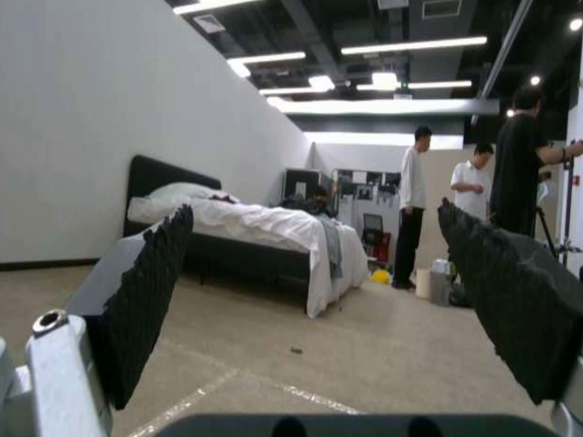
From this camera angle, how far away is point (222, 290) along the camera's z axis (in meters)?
2.488

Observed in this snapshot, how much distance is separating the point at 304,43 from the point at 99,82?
5.422 m

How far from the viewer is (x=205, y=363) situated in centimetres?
125.7

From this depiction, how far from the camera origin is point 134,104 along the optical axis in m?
2.948

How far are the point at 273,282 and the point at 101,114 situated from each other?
194.4 cm

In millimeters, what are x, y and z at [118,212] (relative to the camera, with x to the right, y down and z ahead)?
(-1627, -43, 2849)

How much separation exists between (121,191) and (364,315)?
2368 mm

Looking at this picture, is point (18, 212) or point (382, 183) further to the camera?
point (382, 183)

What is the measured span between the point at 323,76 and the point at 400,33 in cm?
243.9

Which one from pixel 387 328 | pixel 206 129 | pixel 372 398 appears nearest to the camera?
pixel 372 398

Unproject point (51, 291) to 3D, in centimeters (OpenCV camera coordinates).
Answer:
(-146.3, 33.5, 184.1)

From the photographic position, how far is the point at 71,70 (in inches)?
95.19

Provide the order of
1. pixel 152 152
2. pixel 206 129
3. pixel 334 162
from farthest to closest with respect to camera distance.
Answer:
pixel 334 162 > pixel 206 129 > pixel 152 152

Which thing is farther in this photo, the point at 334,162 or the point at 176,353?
the point at 334,162

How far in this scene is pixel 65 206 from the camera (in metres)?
2.431

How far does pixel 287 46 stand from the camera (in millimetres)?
7345

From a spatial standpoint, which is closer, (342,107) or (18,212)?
(18,212)

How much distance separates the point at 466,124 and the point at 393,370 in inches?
308.83

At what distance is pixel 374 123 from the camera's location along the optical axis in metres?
8.252

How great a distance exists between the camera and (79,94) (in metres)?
2.479

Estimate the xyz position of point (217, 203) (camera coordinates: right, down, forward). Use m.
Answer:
(-0.632, -0.097, 2.607)

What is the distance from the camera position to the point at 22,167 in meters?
2.160

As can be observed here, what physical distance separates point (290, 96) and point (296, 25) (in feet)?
8.297
